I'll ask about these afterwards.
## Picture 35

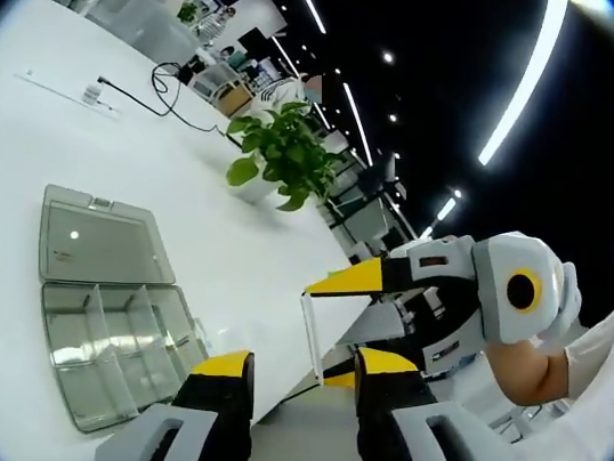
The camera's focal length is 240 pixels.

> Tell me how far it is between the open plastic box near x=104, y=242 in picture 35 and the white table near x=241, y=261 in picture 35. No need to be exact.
0.3 metres.
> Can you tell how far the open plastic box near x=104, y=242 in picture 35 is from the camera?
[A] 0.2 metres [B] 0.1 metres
A
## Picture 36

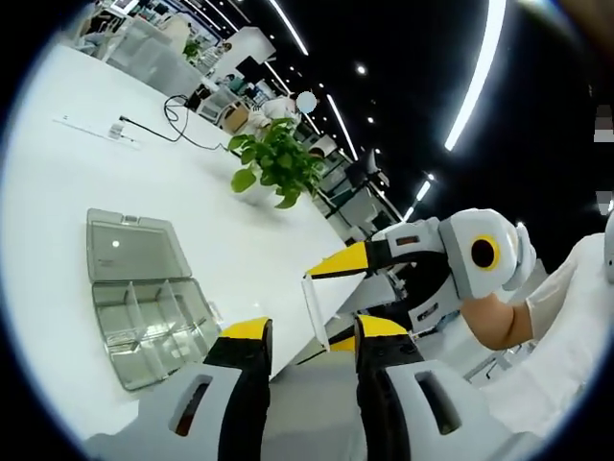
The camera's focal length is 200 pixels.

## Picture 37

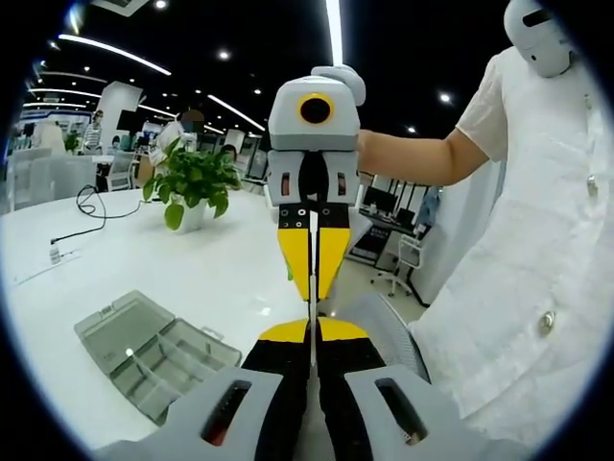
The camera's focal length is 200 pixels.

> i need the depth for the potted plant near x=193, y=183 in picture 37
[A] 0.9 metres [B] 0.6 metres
B
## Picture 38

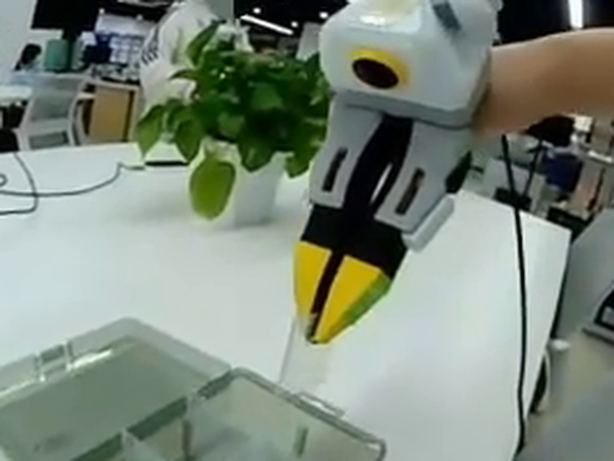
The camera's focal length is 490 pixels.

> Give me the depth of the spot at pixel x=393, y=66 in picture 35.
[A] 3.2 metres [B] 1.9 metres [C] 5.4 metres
A
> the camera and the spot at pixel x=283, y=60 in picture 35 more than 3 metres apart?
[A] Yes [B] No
A
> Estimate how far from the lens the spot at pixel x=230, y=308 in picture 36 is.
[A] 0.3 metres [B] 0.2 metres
A
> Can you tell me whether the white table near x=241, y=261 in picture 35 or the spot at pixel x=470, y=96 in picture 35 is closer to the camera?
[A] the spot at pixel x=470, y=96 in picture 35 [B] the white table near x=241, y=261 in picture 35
B
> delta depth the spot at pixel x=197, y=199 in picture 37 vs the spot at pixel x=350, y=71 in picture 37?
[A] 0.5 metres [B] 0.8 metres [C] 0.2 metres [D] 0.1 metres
A
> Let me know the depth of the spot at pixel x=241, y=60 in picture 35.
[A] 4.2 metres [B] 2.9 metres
B
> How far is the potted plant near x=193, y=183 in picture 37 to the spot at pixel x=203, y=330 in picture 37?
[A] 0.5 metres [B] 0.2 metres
A
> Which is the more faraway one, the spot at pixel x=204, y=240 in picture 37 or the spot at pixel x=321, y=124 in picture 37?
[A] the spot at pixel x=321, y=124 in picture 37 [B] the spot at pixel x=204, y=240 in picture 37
B
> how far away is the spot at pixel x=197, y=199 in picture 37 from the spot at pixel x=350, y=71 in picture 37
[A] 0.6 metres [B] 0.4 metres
A
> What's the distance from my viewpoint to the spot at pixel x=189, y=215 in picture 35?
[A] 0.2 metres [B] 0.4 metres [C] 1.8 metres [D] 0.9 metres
B
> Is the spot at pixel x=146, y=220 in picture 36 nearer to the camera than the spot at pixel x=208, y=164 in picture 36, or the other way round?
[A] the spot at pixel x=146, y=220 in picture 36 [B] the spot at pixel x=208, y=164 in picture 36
A
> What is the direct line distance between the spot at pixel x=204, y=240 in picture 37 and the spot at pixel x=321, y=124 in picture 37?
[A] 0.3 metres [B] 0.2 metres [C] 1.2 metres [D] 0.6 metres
D
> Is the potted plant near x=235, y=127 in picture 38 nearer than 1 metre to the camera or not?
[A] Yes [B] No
A
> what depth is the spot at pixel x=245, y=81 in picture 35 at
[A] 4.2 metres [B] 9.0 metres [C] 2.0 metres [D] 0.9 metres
A
